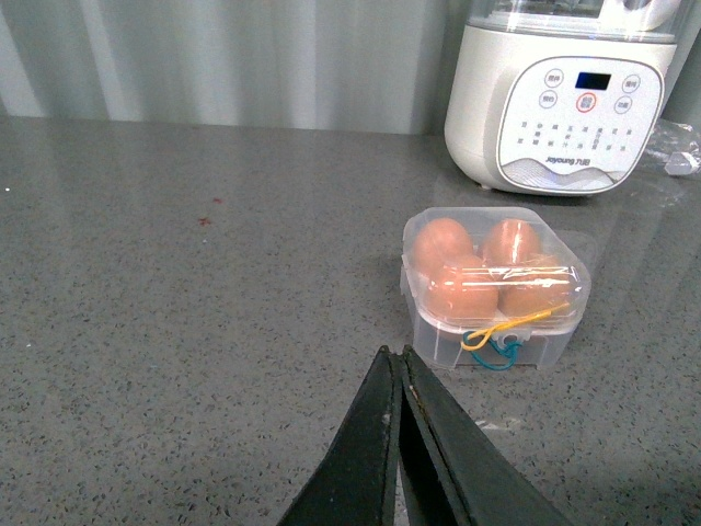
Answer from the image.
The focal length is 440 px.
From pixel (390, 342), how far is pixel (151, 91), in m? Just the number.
0.602
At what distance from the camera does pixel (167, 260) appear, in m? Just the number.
0.348
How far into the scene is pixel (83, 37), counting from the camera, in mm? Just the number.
622
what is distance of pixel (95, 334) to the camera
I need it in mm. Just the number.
270
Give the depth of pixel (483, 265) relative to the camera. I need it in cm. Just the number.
24.4
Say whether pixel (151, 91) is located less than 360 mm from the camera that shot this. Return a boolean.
false
